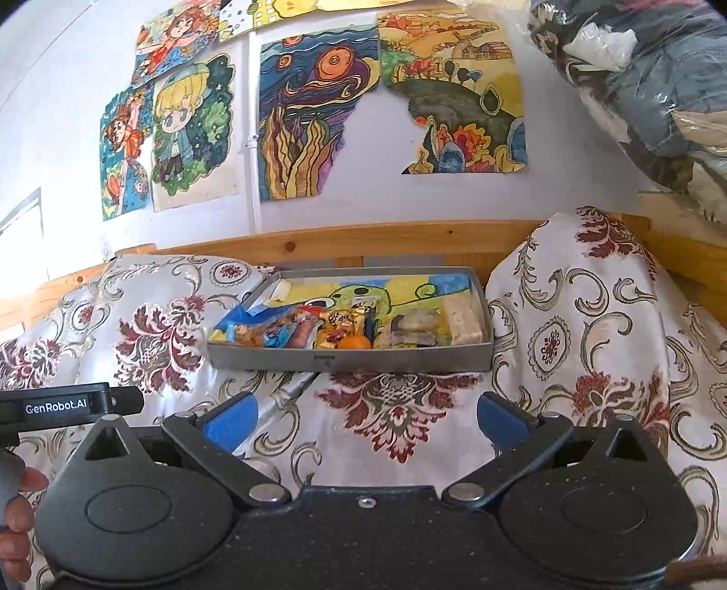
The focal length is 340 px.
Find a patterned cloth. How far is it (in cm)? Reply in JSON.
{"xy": [395, 409], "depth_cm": 32.1}
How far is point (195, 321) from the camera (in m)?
0.451
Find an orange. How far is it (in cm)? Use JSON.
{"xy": [354, 343], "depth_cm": 39.4}
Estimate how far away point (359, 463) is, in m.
0.293
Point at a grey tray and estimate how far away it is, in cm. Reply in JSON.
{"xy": [408, 356], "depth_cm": 35.6}
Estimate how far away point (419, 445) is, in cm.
29.2
